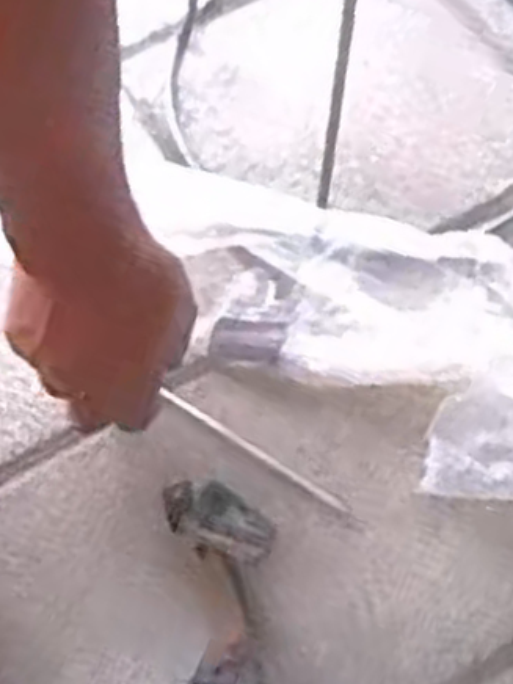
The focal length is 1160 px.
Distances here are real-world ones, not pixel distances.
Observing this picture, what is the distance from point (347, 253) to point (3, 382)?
22.4 centimetres

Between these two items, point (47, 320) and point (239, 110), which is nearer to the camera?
point (47, 320)

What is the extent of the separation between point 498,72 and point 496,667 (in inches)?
16.28

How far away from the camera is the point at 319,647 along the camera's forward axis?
631mm

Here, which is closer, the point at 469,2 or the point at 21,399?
the point at 21,399

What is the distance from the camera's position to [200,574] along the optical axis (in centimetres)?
63.6

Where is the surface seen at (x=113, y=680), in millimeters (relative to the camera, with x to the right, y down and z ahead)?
(-78, 184, 618)

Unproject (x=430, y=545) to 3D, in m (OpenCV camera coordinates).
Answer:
(0.100, 0.118, 0.662)

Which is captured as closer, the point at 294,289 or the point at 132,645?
the point at 132,645

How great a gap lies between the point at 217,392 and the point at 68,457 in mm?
96

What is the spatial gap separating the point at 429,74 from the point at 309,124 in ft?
0.34

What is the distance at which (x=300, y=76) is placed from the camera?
0.79 m

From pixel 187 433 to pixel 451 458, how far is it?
0.15m

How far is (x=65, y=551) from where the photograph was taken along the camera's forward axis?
0.65 m

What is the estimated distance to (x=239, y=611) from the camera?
630 mm

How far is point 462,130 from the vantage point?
79.8cm

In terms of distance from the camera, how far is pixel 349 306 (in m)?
0.71

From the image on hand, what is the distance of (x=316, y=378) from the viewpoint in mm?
694

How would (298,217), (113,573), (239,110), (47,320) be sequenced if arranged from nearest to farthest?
1. (47,320)
2. (113,573)
3. (298,217)
4. (239,110)

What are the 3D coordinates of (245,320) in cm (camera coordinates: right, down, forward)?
(-0.7, -1.3, 72.7)

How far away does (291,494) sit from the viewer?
0.67 metres

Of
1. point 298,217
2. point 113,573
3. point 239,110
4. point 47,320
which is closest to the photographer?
point 47,320

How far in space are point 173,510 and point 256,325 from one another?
0.13 meters
